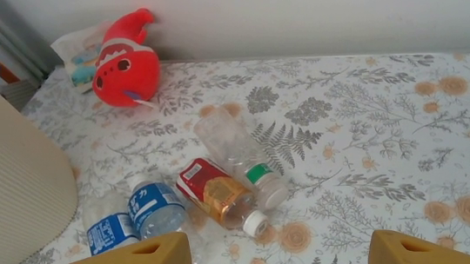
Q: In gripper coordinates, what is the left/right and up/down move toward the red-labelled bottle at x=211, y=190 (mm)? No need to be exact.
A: 83mm left and 194mm down
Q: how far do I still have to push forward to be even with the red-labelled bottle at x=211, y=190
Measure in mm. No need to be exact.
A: 281mm
